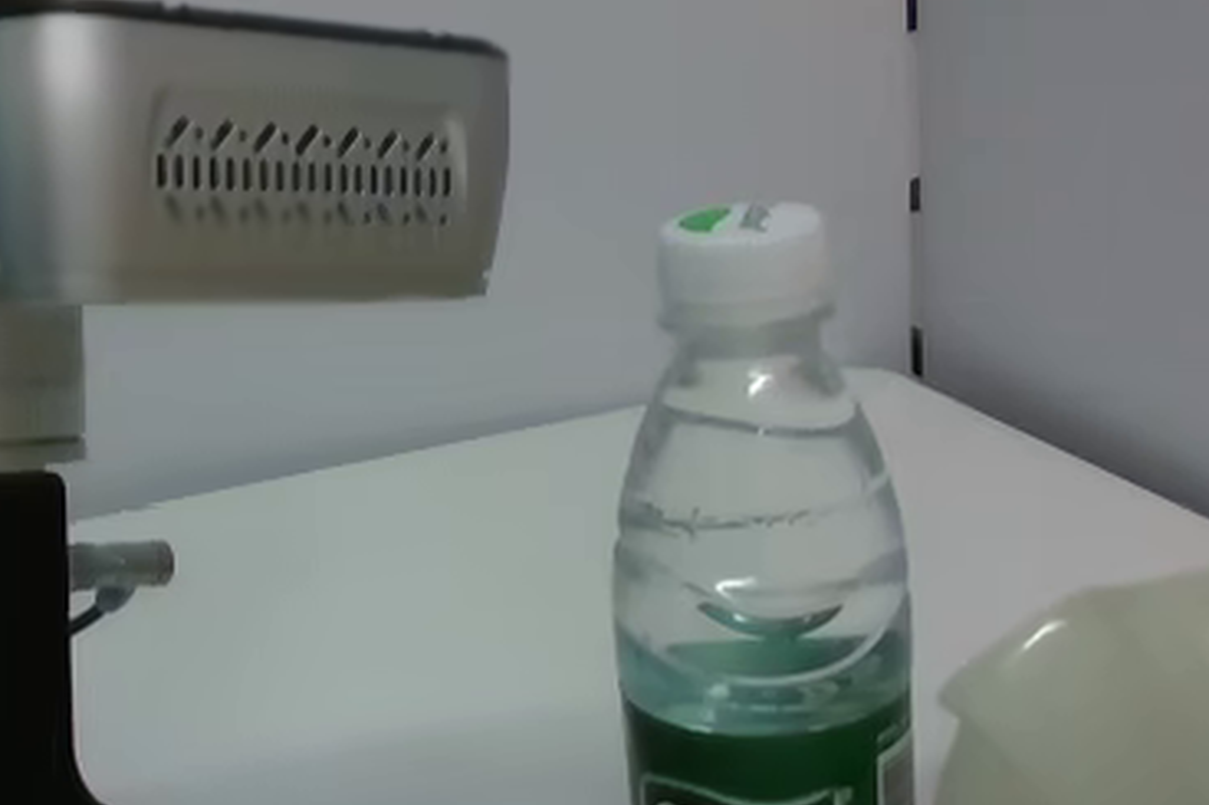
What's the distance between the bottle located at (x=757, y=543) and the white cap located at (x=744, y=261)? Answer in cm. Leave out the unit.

6

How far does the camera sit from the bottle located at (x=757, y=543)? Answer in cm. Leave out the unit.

39

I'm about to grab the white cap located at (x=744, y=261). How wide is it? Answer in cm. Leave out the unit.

3

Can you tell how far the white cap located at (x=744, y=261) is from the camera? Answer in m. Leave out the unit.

0.37

